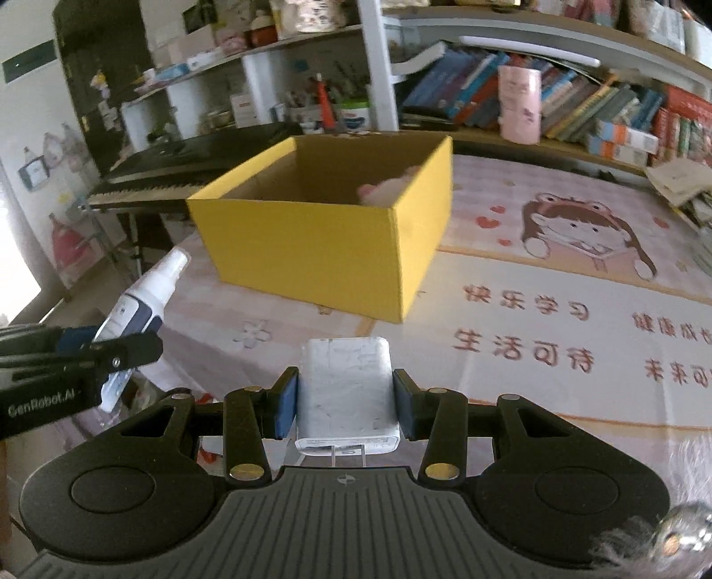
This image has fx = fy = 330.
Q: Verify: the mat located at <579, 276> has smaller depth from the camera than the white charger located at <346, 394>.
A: No
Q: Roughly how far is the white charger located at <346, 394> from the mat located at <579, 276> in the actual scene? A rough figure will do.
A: Roughly 32 cm
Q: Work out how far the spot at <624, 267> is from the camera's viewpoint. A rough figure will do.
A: Roughly 30 cm
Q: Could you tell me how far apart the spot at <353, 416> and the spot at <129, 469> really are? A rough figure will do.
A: Roughly 8 cm
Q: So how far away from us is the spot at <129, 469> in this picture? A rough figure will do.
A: Roughly 5 cm
